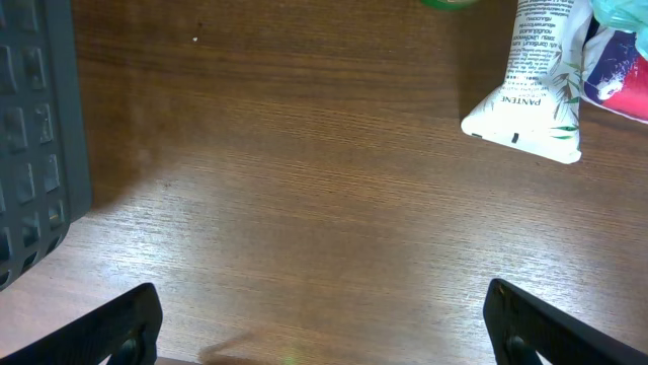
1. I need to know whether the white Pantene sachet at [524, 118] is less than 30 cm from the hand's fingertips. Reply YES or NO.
YES
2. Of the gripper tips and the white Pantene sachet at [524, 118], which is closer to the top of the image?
the white Pantene sachet at [524, 118]
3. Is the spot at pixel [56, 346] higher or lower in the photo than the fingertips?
lower
